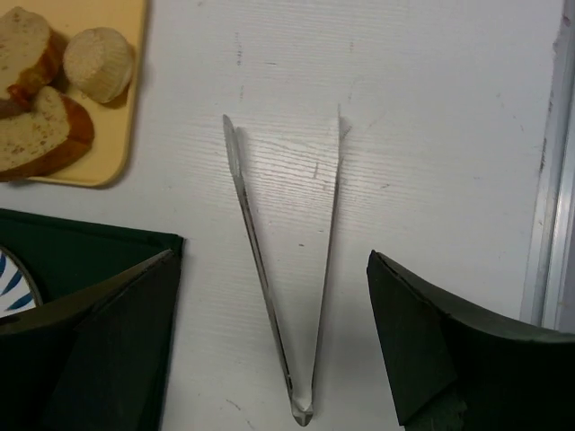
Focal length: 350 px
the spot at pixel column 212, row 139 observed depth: 33.6 centimetres
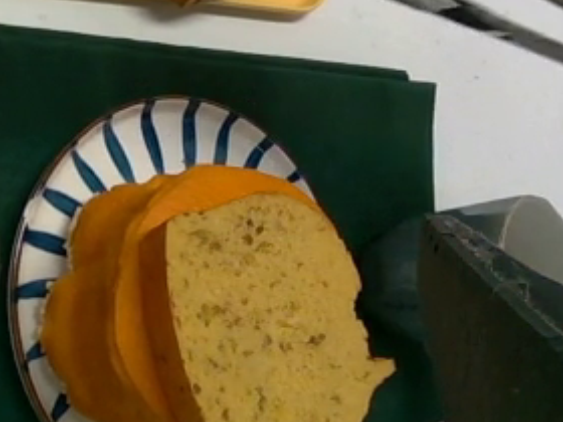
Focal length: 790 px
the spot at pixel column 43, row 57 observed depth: 36.1 centimetres
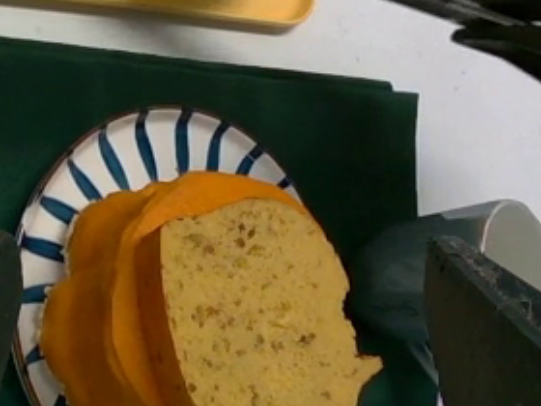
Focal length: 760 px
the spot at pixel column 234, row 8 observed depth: 48.3 centimetres
